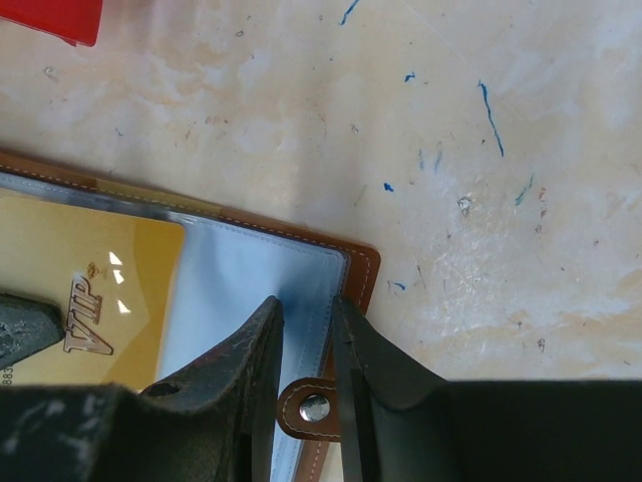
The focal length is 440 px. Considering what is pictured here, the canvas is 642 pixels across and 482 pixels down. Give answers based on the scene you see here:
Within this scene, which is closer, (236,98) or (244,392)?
(244,392)

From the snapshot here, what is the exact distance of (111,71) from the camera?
5.76 inches

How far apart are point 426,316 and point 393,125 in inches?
2.62

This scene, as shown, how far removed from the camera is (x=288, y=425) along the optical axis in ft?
0.524

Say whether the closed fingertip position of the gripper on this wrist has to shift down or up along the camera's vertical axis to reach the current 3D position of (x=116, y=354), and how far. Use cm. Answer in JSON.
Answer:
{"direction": "down", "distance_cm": 1.9}

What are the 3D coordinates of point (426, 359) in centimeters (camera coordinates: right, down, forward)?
(3.8, 4.3, 15.5)

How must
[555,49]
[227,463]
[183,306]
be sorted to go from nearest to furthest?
[227,463] < [555,49] < [183,306]

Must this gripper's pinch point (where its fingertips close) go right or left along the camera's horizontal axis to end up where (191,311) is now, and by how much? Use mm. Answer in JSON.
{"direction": "left", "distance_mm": 43}

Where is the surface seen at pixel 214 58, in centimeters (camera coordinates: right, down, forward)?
(-3.5, -6.0, 14.2)

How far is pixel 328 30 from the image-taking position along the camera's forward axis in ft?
0.451

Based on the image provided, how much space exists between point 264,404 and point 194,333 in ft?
0.197

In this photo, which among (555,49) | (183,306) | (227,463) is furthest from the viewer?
(183,306)

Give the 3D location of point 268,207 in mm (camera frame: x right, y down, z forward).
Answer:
(-18, -12, 150)

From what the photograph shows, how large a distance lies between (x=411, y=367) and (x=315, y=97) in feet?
0.305

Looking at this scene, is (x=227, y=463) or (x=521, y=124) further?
(x=521, y=124)

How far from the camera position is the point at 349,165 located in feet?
0.475

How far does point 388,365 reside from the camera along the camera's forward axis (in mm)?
87

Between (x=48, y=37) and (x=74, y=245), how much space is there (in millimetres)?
72

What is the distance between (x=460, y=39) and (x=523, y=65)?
2.1cm

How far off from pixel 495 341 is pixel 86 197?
15.1cm

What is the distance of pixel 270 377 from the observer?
12.6cm

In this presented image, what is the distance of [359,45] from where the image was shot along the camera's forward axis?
13.7cm

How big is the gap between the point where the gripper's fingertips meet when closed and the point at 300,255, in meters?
0.017

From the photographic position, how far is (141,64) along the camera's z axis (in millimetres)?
145

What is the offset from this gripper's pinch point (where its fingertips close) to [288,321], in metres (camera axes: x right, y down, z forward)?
(-0.008, 0.008, 0.007)

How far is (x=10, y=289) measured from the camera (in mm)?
139
